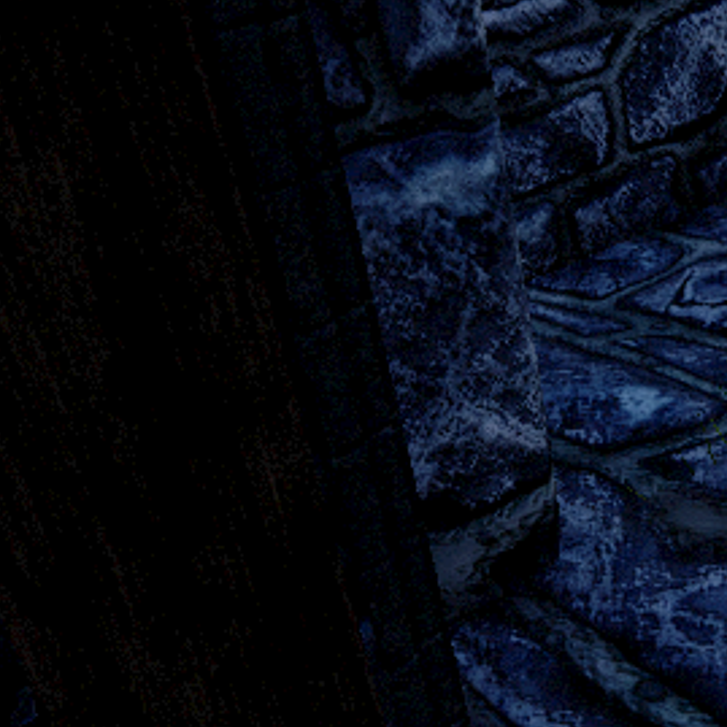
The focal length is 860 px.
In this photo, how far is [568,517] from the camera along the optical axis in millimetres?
2239

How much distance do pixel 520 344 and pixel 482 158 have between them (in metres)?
0.41

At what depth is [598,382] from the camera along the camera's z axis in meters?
2.87

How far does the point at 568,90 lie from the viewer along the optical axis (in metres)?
3.73

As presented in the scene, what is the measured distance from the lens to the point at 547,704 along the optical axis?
1.71m

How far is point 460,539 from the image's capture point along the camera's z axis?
6.24 ft

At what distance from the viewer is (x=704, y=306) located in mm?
3236

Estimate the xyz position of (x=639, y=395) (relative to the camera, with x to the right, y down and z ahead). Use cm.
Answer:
(86, 10, 273)

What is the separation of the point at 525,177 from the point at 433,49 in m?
2.25

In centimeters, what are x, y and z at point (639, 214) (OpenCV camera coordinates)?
(130, -71, 410)

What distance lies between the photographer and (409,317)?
1.69m

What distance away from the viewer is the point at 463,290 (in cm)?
174

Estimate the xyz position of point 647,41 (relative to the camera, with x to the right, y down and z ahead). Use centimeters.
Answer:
(127, -144, 386)

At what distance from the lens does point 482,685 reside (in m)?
1.79
